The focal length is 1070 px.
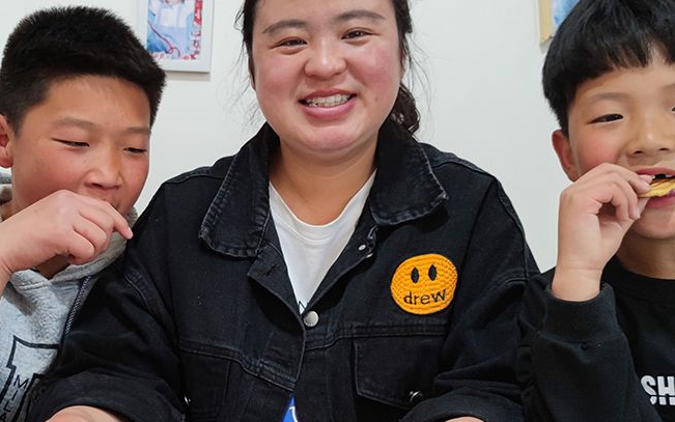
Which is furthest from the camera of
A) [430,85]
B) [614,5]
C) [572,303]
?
[430,85]

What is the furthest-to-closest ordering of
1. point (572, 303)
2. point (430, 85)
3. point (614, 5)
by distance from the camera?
point (430, 85)
point (614, 5)
point (572, 303)

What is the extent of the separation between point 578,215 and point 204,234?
0.46m

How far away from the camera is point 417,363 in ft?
4.25

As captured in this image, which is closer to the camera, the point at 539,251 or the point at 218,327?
the point at 218,327

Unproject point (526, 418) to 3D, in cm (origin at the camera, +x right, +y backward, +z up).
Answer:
(20, -116, -22)

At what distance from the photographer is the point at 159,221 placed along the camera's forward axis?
140 cm

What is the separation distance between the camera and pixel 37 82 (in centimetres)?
148

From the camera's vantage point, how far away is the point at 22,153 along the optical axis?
4.81 ft

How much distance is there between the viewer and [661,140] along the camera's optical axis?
4.05 ft

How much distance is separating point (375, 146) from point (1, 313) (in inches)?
21.1

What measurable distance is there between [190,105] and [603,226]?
37.6 inches

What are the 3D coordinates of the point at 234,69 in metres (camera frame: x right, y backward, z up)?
(-0.18, -1.92, 0.25)

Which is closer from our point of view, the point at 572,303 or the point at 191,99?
the point at 572,303

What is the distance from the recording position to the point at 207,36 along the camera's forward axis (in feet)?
6.21

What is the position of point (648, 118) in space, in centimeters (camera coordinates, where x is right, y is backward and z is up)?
(34, -125, 10)

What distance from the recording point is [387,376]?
1293mm

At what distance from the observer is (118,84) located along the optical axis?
4.83 feet

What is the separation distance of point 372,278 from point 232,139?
0.69m

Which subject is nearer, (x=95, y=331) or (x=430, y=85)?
(x=95, y=331)

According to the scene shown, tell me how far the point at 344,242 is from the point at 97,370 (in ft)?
1.16

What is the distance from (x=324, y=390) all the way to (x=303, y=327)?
0.26ft

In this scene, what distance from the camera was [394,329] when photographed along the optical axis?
1.30 metres
